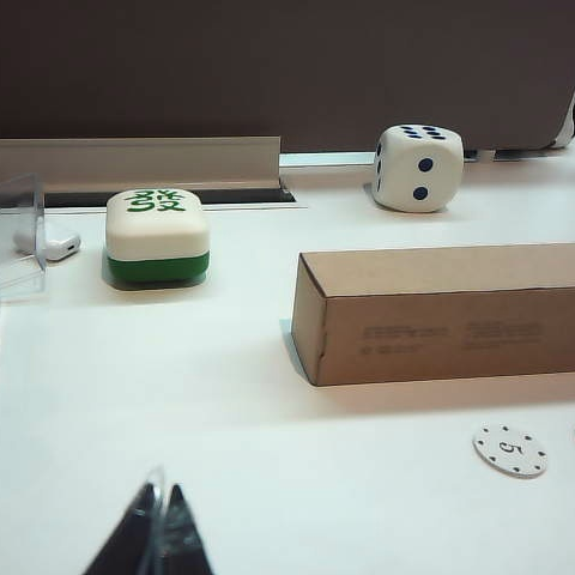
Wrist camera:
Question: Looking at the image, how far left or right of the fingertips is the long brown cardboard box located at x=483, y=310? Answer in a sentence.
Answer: The arm's lateral step to align the jaws with the long brown cardboard box located at x=483, y=310 is 175 mm right.

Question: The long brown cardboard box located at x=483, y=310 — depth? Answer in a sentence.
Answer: The camera sees the long brown cardboard box located at x=483, y=310 at a depth of 340 mm.

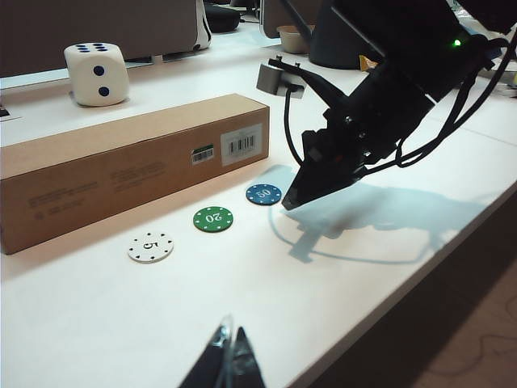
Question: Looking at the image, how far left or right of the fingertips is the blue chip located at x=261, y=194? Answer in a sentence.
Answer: The arm's lateral step to align the jaws with the blue chip located at x=261, y=194 is 2 mm right.

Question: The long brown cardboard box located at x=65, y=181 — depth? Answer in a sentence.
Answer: The camera sees the long brown cardboard box located at x=65, y=181 at a depth of 311 mm.

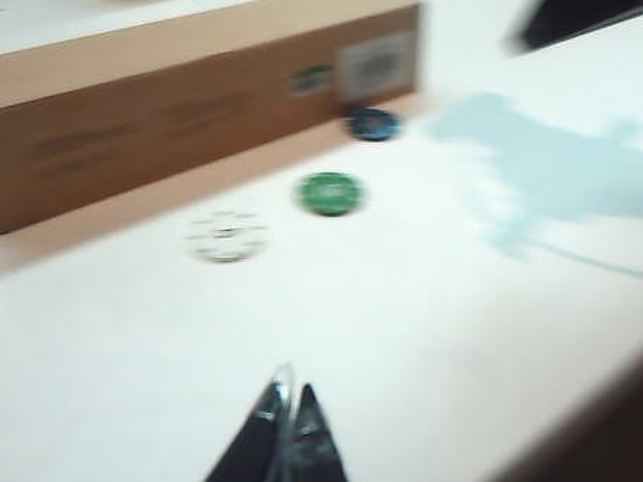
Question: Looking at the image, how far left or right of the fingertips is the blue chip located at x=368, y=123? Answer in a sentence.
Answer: The arm's lateral step to align the jaws with the blue chip located at x=368, y=123 is 18 mm right.

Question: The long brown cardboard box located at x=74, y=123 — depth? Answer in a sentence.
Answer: The camera sees the long brown cardboard box located at x=74, y=123 at a depth of 319 mm.

